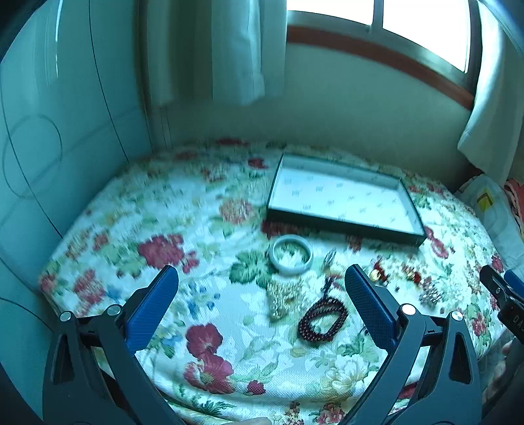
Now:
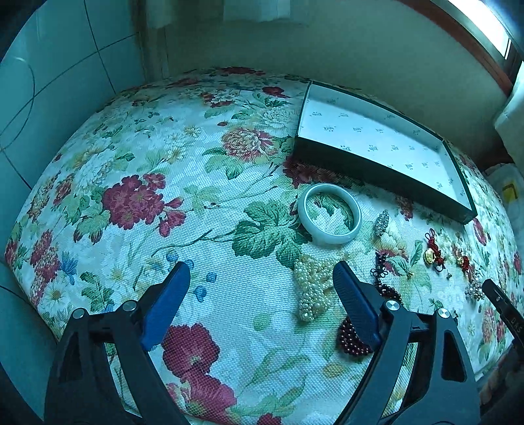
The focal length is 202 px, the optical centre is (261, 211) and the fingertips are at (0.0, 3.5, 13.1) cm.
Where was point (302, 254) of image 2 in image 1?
[272, 280]
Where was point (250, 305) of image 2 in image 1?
[240, 311]
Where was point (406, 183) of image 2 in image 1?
[353, 227]
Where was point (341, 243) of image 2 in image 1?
[299, 272]
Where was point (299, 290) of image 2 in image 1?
[270, 301]
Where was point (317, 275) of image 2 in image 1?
[281, 292]
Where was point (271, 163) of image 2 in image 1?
[252, 224]
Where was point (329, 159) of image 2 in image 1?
[292, 219]
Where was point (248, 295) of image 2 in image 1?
[239, 305]
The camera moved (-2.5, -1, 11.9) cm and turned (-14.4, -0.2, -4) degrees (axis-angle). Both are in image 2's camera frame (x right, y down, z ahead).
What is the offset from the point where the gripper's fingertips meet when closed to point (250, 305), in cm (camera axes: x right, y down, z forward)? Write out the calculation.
Match in image 1: (240, 311)
Lens distortion: too large to triangulate
Depth by eye ≈ 14.8 cm
Right of the camera ≈ -0.9 cm
Down from the camera ≈ 7.5 cm
From the fingertips = (right, down, depth) - fingertips = (-0.9, 7.5, 14.8) - (0.0, 3.5, 13.1) = (-0.9, 4.0, 1.7) cm
Is that point where the fingertips would close? no
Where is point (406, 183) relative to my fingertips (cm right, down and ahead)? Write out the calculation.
Match in image 1: (353, 227)
Lens distortion: too large to triangulate
Depth by eye ≈ 20.6 cm
Right of the camera ≈ 18.3 cm
Down from the camera ≈ -3.4 cm
From the fingertips = (right, down, depth) - fingertips = (18.3, -3.4, 20.6) - (0.0, 3.5, 13.1) = (18.3, -6.9, 7.5) cm
Is that point where the fingertips would close? no
